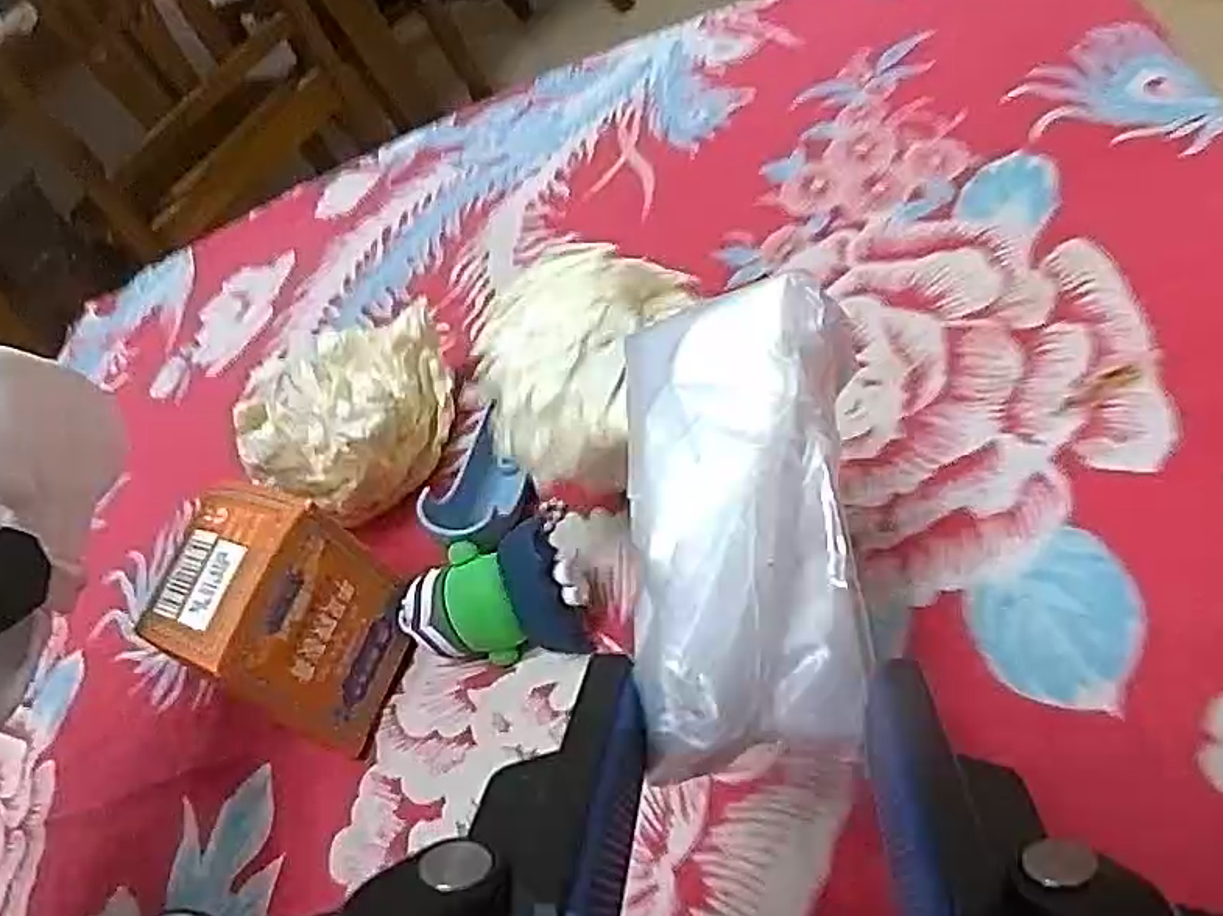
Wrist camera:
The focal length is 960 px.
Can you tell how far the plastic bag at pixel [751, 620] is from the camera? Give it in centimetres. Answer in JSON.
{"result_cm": 12.0}
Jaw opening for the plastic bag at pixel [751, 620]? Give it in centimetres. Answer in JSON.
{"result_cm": 2.9}
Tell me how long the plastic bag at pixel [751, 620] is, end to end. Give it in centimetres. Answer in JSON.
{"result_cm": 6.3}
